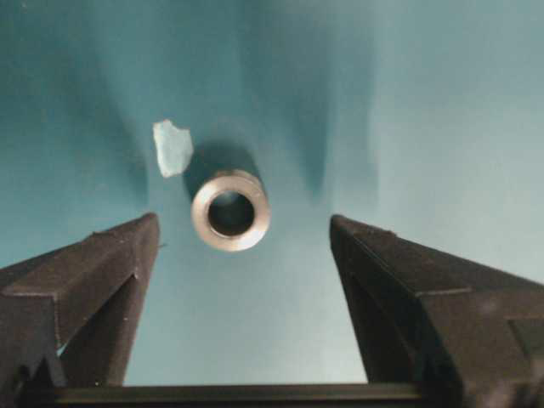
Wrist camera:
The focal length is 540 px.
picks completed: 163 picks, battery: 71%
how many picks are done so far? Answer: 163 picks are done so far.
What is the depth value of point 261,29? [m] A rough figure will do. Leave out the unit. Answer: 0.16
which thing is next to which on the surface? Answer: pale scrap next to a metal ring
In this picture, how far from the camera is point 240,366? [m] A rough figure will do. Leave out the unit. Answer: 0.20
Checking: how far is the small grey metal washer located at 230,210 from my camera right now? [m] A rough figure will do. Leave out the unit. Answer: 0.18
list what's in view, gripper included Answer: metal ring, whitish scrap, two dark gripper fingers
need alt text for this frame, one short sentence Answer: A small hollow metal ring and a pale scrap lie on a blue-green surface in front of two dark gripper fingers.
